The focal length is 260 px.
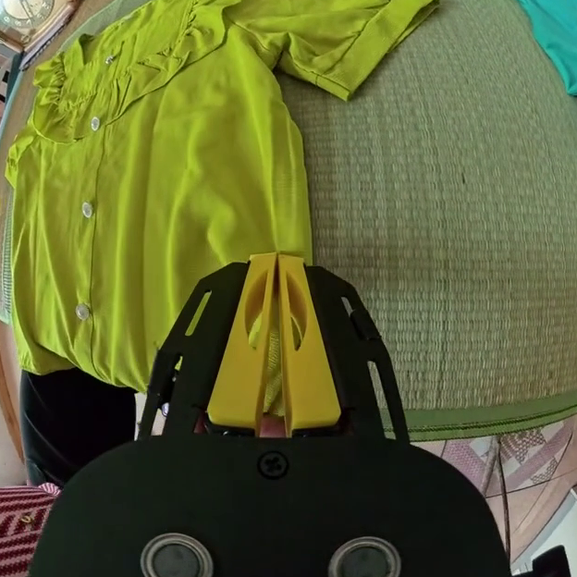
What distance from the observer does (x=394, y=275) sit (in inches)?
7.12

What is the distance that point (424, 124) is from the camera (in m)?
0.17

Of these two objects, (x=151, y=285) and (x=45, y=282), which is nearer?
(x=151, y=285)

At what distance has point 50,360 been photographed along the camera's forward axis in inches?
12.49

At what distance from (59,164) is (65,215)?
0.360 ft

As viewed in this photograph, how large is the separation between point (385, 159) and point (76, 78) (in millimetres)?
550

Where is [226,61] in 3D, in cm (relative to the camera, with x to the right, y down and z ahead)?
(-6.3, -23.6, 20.0)

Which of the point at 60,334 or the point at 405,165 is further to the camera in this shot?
the point at 60,334

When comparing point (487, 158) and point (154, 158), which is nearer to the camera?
point (487, 158)

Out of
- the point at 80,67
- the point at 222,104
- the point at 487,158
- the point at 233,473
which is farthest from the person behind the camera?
the point at 80,67

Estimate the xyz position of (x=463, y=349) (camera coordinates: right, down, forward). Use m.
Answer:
(0.132, 0.048, 0.169)

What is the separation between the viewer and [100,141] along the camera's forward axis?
25.7 centimetres

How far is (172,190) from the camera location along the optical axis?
225mm

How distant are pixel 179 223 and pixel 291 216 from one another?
11.1cm

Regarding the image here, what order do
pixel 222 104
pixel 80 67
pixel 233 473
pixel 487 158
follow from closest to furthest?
1. pixel 233 473
2. pixel 487 158
3. pixel 222 104
4. pixel 80 67

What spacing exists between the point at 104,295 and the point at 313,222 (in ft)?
0.81

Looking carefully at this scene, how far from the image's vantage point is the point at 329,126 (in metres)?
0.19

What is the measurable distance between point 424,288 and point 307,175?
12.5 centimetres

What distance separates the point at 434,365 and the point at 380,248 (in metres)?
0.10

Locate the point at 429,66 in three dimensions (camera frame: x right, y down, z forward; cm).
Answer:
(13.1, -19.4, 15.7)

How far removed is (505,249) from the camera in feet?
0.52

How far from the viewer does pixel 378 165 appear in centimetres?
18.0

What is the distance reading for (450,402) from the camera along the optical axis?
0.558 ft
